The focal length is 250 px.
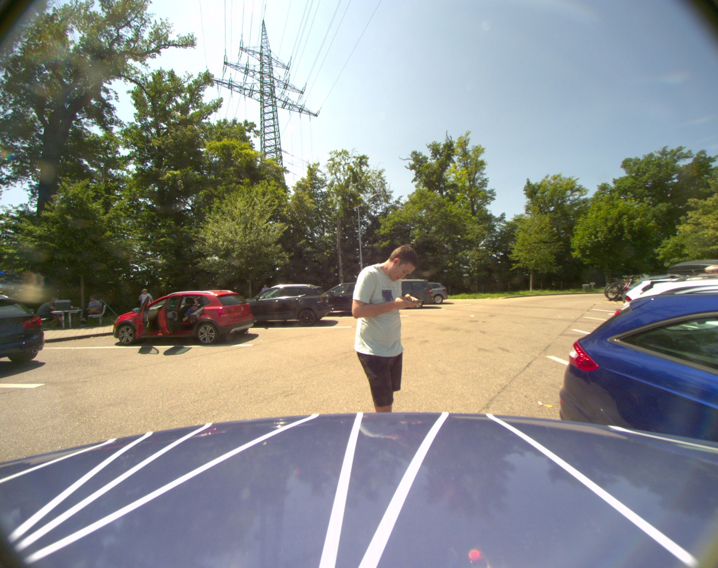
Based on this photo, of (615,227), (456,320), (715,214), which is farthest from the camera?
(615,227)

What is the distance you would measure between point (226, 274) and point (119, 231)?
228 inches

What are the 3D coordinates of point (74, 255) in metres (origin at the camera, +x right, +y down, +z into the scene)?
(-13.24, -1.43, 11.67)

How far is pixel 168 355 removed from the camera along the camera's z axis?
651cm

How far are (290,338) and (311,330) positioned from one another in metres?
1.25

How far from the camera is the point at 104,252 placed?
480 inches

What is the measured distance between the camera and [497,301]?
19.2m

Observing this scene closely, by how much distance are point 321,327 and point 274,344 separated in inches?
109

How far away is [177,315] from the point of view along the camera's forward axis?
7.11 metres

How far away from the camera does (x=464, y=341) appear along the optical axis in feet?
22.7

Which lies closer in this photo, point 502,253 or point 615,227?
point 615,227

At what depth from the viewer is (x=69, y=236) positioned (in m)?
11.5

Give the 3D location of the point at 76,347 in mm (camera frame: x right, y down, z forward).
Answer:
(-8707, 1845, 7741)

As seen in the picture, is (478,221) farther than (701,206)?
Yes

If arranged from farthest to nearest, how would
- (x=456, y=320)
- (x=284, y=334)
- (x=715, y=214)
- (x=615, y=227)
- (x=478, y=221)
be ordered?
(x=478, y=221) → (x=615, y=227) → (x=715, y=214) → (x=456, y=320) → (x=284, y=334)

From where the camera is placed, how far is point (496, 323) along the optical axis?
9513 mm

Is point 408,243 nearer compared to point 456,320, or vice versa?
point 456,320

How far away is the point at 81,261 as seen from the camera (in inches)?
453

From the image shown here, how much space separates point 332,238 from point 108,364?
77.9 ft

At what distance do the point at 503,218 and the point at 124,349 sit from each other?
44.4 metres

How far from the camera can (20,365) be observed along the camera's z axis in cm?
557

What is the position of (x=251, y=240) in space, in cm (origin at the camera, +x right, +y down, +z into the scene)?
(-669, -283, 1544)

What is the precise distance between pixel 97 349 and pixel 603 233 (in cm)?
3587
